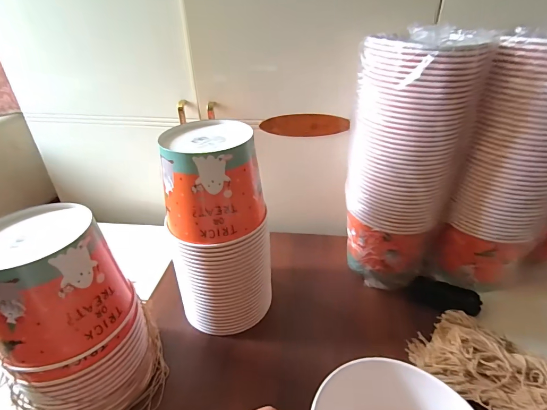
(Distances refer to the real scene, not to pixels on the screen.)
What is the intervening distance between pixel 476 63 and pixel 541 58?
0.075m

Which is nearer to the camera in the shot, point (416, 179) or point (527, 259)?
point (416, 179)

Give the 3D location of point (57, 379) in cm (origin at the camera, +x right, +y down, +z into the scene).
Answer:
(-26.0, 21.0, 38.9)

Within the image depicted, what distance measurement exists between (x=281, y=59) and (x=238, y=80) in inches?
5.64

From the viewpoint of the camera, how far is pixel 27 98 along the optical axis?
88.5cm

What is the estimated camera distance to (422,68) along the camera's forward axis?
42.2 cm

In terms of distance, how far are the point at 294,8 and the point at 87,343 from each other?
3.031ft

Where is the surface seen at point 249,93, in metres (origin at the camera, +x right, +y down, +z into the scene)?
(-0.075, -0.345, 1.003)

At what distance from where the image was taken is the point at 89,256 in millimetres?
372

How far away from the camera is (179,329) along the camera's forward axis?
0.583 meters

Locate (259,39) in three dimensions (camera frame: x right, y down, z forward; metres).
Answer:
(-0.039, -0.476, 0.931)

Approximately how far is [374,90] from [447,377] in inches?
16.98

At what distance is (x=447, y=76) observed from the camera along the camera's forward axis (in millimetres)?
426

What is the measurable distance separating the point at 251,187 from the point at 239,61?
633mm

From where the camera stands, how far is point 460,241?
1.922ft

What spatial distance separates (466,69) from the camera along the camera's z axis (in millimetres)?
425

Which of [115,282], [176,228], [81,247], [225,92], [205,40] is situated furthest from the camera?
[225,92]

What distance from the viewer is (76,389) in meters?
0.404

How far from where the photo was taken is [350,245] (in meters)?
0.681

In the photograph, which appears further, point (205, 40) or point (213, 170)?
point (205, 40)

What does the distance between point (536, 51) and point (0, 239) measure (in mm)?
692

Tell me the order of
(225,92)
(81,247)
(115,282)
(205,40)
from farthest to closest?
1. (225,92)
2. (205,40)
3. (115,282)
4. (81,247)

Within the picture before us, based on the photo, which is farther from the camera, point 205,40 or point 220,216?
point 205,40
